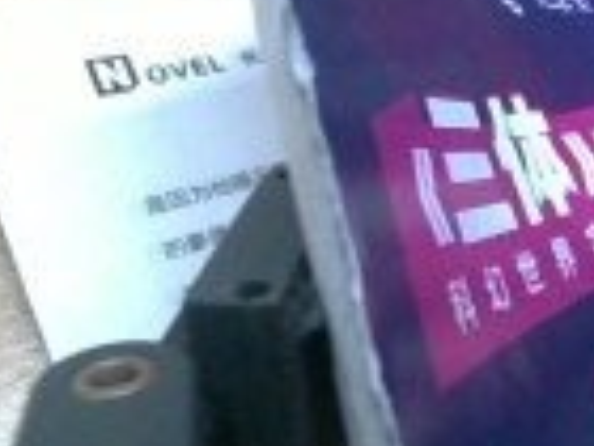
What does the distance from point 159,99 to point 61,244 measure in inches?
1.06

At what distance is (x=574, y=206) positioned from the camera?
0.401 ft

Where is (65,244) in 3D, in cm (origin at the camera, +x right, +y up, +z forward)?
(-2.9, -0.3, 13.0)

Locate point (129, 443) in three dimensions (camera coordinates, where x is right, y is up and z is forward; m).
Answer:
(-0.011, -0.015, 0.068)

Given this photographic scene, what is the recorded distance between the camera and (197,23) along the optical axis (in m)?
0.151

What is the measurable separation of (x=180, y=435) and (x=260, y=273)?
0.66 inches

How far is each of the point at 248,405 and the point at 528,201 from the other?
0.057 meters

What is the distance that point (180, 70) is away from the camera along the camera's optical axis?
147 millimetres

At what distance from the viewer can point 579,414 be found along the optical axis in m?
0.106

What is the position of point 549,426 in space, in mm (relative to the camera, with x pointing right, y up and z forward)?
(29, -24, 103)

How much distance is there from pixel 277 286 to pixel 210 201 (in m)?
0.059

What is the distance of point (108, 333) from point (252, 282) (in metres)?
0.050

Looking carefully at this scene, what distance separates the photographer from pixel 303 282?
0.266ft

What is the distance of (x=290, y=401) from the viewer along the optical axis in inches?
3.01

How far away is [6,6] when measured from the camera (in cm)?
15.0

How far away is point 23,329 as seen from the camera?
0.126m

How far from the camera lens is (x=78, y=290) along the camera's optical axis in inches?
5.00

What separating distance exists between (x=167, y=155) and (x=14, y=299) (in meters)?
0.028
